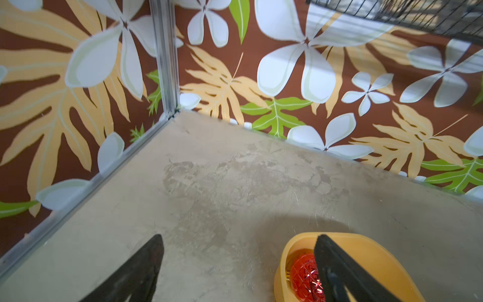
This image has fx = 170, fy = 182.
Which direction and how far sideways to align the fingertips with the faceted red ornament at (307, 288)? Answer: 78mm right, roughly.
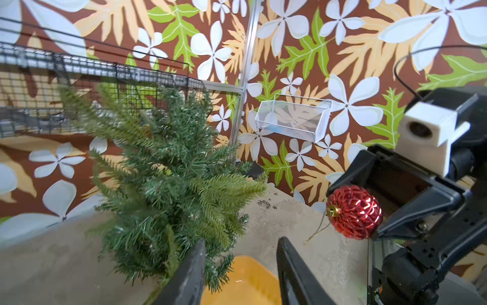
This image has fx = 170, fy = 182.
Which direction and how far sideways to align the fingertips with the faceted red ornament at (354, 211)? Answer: 118mm right, roughly.
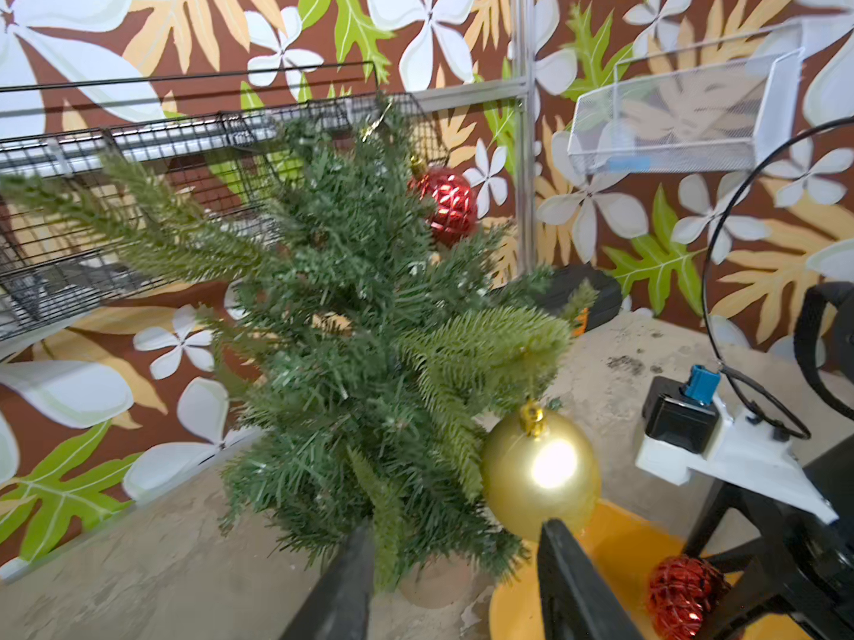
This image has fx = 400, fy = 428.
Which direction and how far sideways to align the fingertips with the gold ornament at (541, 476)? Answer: 36mm right, roughly.
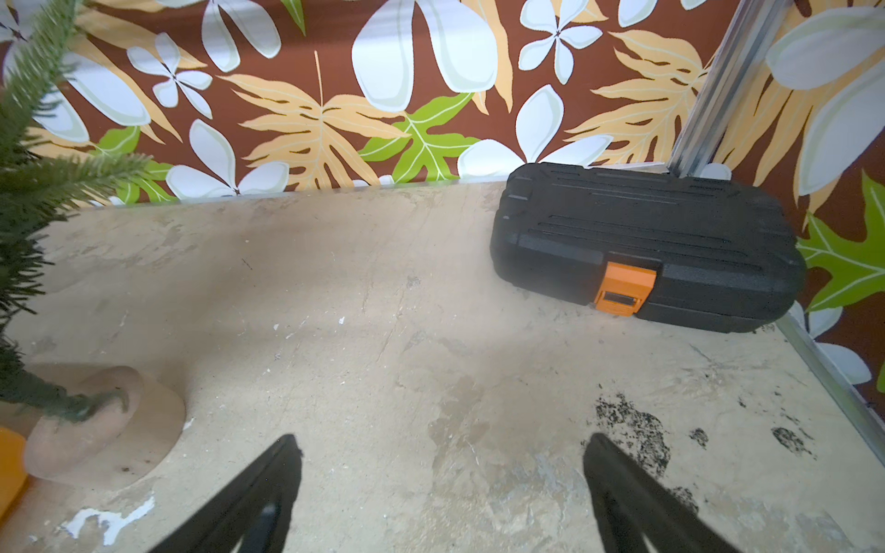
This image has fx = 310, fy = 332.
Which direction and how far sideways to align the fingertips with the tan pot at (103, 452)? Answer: 241mm left, roughly.
